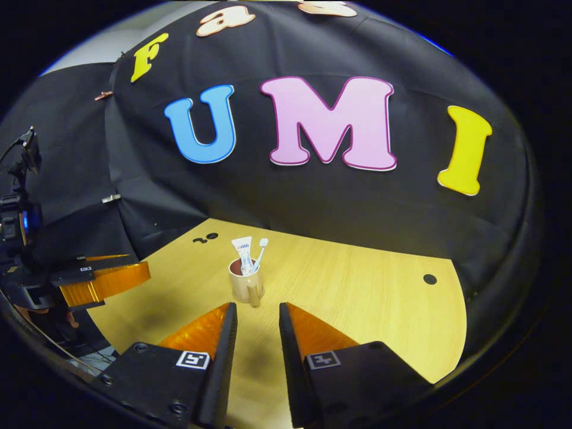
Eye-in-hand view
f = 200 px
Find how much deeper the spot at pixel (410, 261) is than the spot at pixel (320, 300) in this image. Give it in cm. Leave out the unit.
11.3
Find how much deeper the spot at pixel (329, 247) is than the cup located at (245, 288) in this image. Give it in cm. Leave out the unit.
25.4
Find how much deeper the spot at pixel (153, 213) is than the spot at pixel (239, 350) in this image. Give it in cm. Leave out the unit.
52.0
